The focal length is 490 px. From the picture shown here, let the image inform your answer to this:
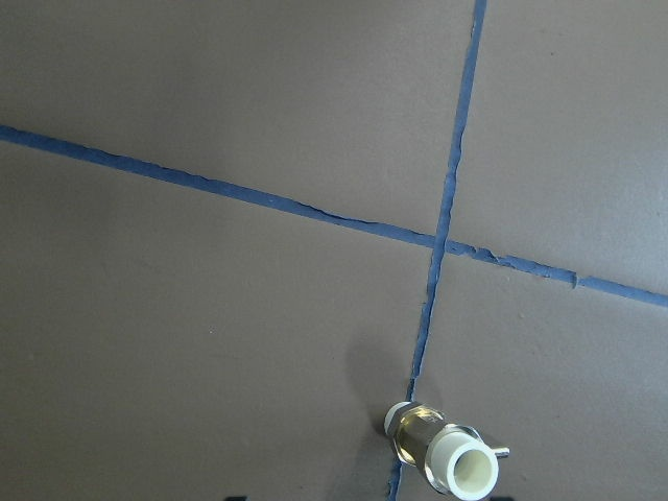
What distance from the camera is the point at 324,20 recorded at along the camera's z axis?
37.4 centimetres

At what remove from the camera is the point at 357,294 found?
36.4 cm

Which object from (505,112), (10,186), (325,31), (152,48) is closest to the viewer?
(10,186)

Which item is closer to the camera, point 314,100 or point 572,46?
point 314,100

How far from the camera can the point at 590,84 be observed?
0.427m

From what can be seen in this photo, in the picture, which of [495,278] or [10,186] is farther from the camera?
[495,278]

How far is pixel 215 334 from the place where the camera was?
338 millimetres

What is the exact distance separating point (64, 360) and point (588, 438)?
1.322ft

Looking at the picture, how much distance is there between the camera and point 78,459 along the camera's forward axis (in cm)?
31.2

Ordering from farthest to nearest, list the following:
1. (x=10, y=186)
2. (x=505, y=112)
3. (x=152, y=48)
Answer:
1. (x=505, y=112)
2. (x=152, y=48)
3. (x=10, y=186)

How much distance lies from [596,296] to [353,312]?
214 mm

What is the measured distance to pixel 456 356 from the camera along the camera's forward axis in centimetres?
37.8

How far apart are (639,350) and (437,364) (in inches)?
7.44

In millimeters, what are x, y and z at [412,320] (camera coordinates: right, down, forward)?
(60, 52, 372)

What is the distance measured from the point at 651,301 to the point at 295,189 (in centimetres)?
32.6

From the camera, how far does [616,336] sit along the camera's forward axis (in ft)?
1.357

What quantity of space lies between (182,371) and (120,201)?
0.122 metres

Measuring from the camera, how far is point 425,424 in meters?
0.313

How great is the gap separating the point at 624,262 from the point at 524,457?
18.8 centimetres

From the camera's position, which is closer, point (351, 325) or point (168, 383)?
point (168, 383)

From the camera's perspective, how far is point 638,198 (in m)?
0.429

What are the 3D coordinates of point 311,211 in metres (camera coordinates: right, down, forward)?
(-0.017, -0.031, 0.360)

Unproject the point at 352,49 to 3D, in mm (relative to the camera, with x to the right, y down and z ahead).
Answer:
(14, -158, 377)
